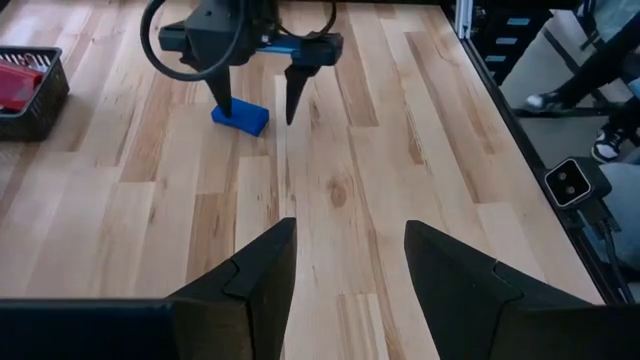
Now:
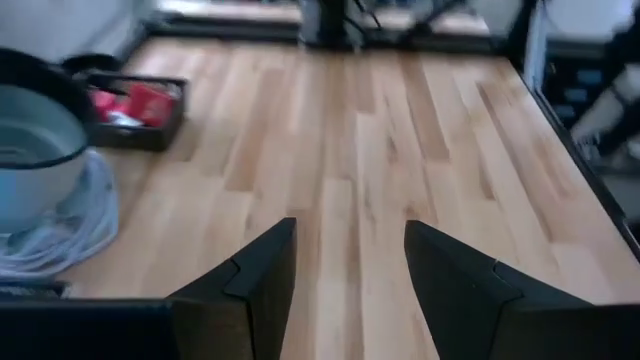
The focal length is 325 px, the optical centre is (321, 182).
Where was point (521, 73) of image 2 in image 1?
[452, 22]
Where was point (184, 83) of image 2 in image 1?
[57, 53]
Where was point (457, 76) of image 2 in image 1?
[386, 26]
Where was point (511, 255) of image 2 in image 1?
[437, 221]
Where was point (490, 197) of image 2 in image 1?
[418, 161]
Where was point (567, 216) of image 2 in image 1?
[492, 173]
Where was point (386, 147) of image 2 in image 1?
[308, 113]
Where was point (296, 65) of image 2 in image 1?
hidden
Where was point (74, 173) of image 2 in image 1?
out of view
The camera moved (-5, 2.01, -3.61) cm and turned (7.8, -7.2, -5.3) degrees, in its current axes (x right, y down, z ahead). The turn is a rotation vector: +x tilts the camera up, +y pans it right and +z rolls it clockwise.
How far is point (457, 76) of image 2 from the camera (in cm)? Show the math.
Match in image 1: (386, 26)
Lens distortion: small
With the camera's turn undone = (386, 26) rotated by (-7.8, 7.2, 5.3) degrees = (437, 81)
Shift in x = 437 − 457 = -20 px
Pixels from centre = 437 − 321 = 116 px
Depth = (focal length × move right − pixels from centre × move ahead) ÷ shift = (325 × (-5) − 116 × (-3.61)) ÷ (-20) = (-1625 − (-418.76)) ÷ (-20) = -1206.24 ÷ (-20) = 60.3 cm
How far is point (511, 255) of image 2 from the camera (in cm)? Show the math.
Match in image 1: (437, 221)
Lens distortion: small
With the camera's turn undone = (437, 221) rotated by (-7.8, 7.2, 5.3) degrees = (483, 284)
Shift in y = 284 − 255 = 29 px
Pixels from centre = 284 − 182 = 102 px
Depth = (focal length × move down − pixels from centre × move ahead) ÷ shift = (325 × 2.01 − 102 × (-3.61)) ÷ 29 = (653.25 − (-368.22)) ÷ 29 = 1021.47 ÷ 29 = 35.2 cm
